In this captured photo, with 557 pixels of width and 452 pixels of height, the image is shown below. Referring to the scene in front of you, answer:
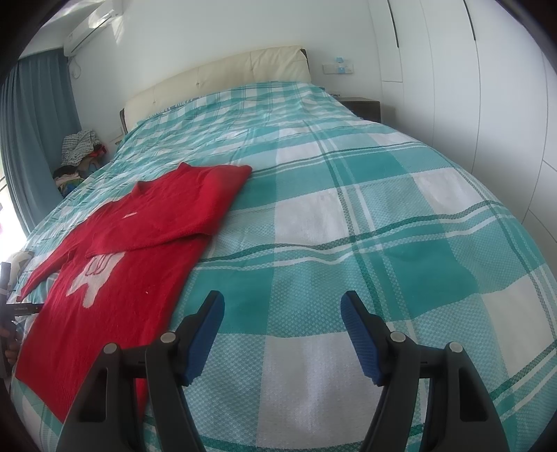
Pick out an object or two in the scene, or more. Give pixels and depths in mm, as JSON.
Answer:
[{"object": "bed", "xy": [383, 195], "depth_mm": 214}]

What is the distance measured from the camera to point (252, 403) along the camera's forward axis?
96 millimetres

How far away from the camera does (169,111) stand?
4.028ft

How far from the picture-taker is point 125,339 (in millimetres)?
135

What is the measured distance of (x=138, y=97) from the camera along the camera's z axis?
1248 millimetres

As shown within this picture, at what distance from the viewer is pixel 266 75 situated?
1206mm

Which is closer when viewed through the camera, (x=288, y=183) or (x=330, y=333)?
(x=330, y=333)

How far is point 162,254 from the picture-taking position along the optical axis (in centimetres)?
22.2

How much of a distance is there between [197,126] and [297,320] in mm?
1306

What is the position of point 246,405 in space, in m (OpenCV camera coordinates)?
(-0.020, 0.095, 0.096)

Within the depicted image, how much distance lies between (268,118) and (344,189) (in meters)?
0.73

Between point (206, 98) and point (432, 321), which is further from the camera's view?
point (206, 98)

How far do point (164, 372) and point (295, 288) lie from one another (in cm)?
12.1

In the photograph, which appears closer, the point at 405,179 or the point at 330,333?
the point at 330,333

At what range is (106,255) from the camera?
24.9cm

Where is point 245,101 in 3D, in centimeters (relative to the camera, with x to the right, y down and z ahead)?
(-22.7, -87.9, 114.6)

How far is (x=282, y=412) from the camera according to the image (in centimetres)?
9.1

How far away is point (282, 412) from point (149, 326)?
124 millimetres
